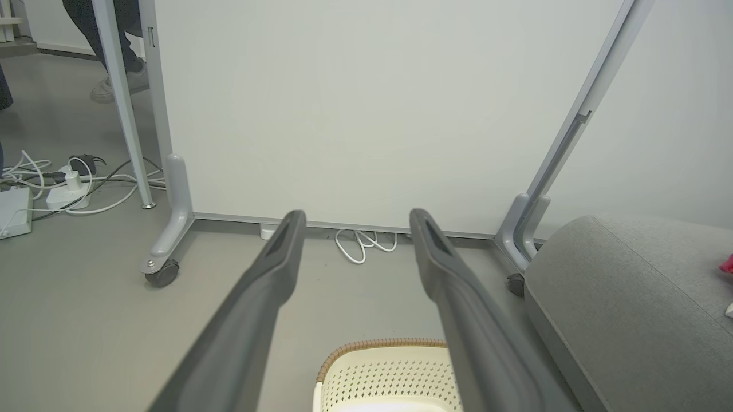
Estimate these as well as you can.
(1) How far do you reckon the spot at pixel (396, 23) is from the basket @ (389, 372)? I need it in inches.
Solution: 26.0 in.
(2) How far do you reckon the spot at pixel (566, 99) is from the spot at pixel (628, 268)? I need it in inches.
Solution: 17.2 in.
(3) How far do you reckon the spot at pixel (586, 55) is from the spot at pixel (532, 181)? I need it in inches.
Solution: 13.3 in.
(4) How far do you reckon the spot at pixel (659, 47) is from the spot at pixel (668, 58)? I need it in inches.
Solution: 1.7 in.
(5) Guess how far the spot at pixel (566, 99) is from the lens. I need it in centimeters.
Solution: 68.9 cm.
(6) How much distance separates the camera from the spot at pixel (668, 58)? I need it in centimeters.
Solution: 64.6 cm.
